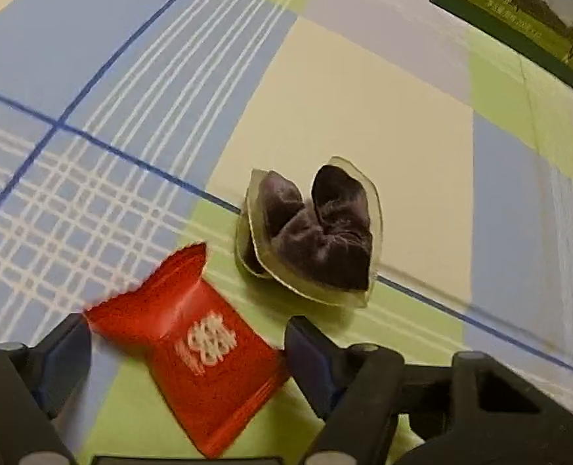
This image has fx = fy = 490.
farther-by pixel (399,27) vs pixel (239,431): 20.7 cm.
d_depth(pixel (370,55), pixel (384,182)): 6.1 cm.
pixel (137,61) distance from pixel (370,55): 16.4 cm.
distance from camera to pixel (44,121): 19.1 cm.
estimated depth of pixel (137,61): 23.0 cm.
